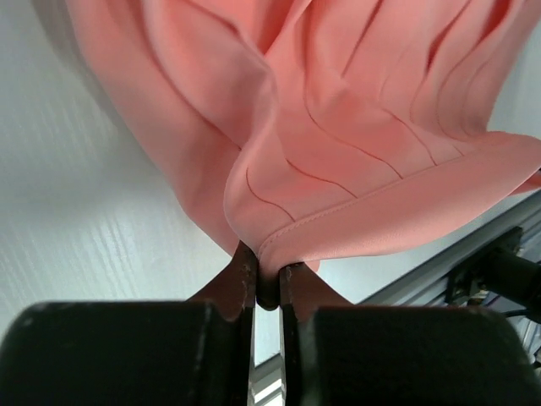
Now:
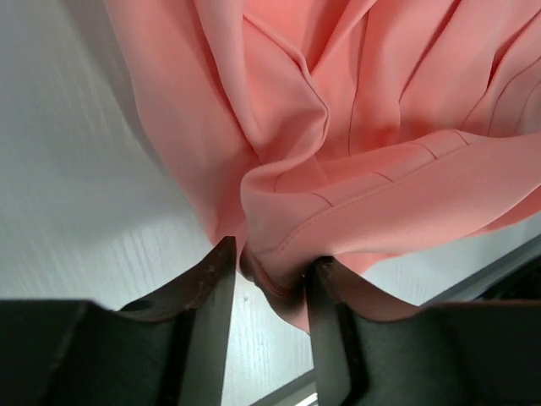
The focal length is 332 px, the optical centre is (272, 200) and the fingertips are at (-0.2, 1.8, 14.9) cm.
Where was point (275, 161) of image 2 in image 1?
[241, 143]
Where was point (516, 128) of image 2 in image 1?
[463, 117]
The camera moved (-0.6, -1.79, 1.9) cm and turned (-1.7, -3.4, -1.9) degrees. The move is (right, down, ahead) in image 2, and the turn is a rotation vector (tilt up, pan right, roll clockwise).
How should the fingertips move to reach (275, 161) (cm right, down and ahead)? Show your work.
Match in image 1: (241, 143)
Lens distortion: small
Corrected for the turn = (241, 143) rotated by (1.7, 3.4, 1.9) degrees = (263, 132)
Shift in y = 132 - 161 = -29 px
Pixels from centre = 132 - 200 = -68 px
Depth = (focal length · move down - pixels from centre · move ahead) / shift = (332 · (-1.79) - (-68) · 1.9) / (-29) = (-594.28 - (-129.2)) / (-29) = -465.08 / (-29) = 16.0 cm
Right of the camera = (x - centre x) · depth / focal length = (275 - 272) · 16.0 / 332 = 0.1 cm
Down from the camera = (y - centre y) · depth / focal length = (161 - 200) · 16.0 / 332 = -1.9 cm
From the fingertips = (right, down, depth) - fingertips = (0.1, -1.9, 16.0) - (-0.2, 1.8, 14.9) = (0.3, -3.7, 1.1) cm
Between the fingers? no
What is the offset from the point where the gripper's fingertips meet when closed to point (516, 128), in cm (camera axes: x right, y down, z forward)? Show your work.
Match in image 1: (463, 117)
Lens distortion: small, but there's too little parallax to triangulate reliably
Depth ≈ 25.6 cm
Right of the camera ≈ 19.1 cm
Down from the camera ≈ -5.6 cm
From the fingertips = (right, down, depth) - fingertips = (19.1, -5.6, 25.6) - (-0.2, 1.8, 14.9) = (19.3, -7.4, 10.7) cm
Between the fingers? no
